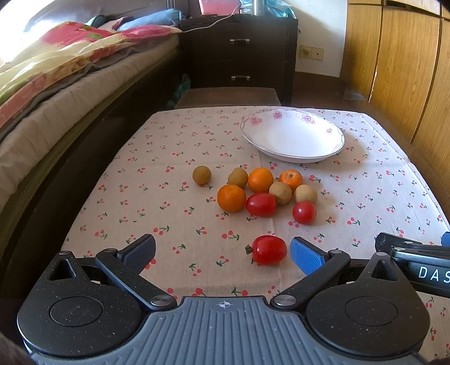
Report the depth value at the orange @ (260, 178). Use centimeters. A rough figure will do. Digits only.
27

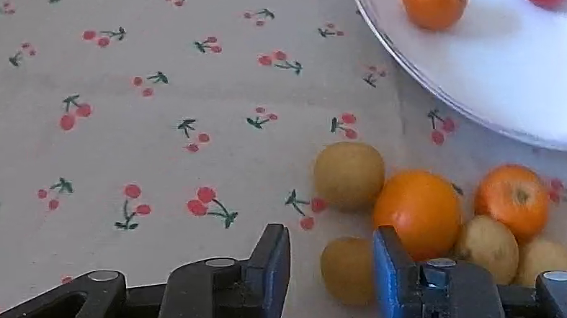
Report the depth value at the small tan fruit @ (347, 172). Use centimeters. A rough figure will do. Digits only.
20

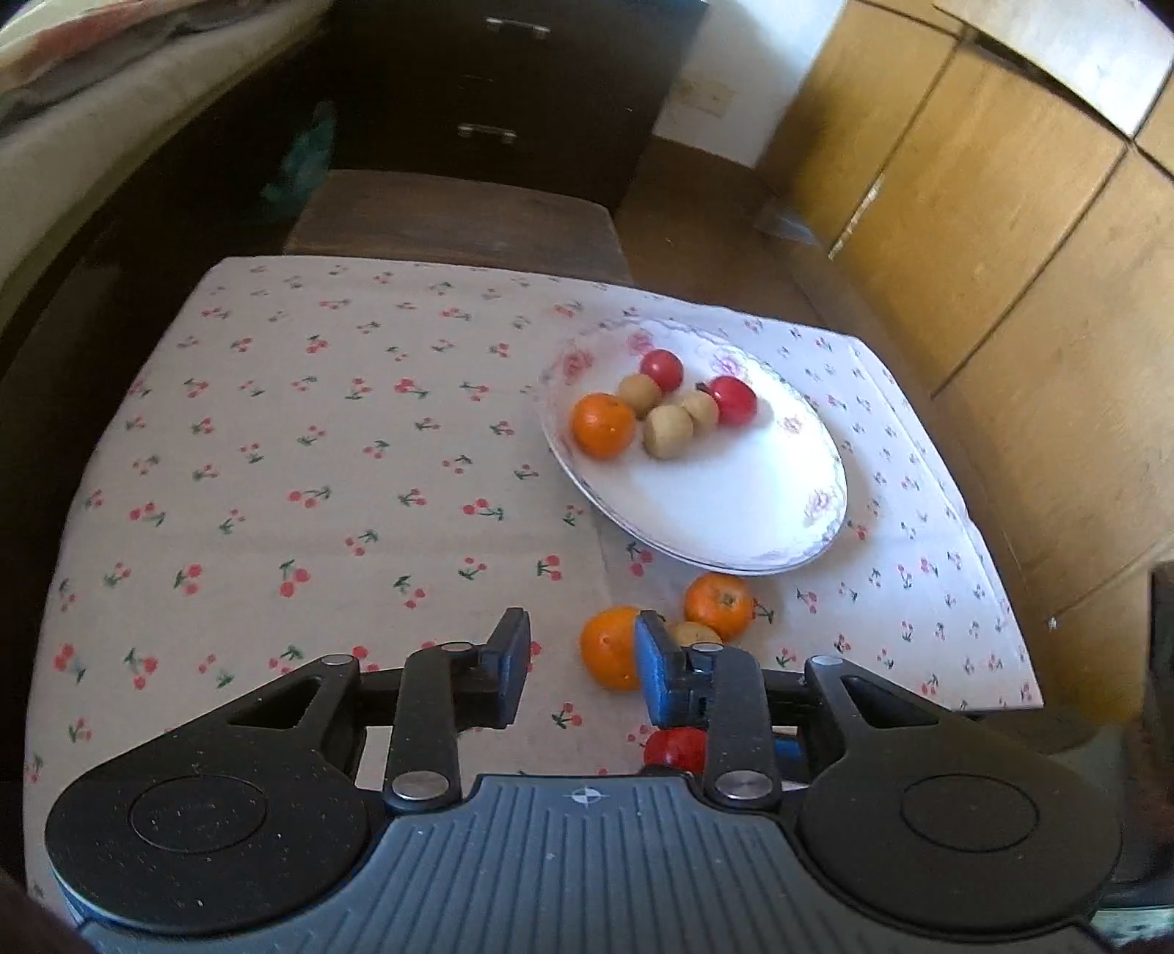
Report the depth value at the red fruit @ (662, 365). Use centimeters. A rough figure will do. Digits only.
32

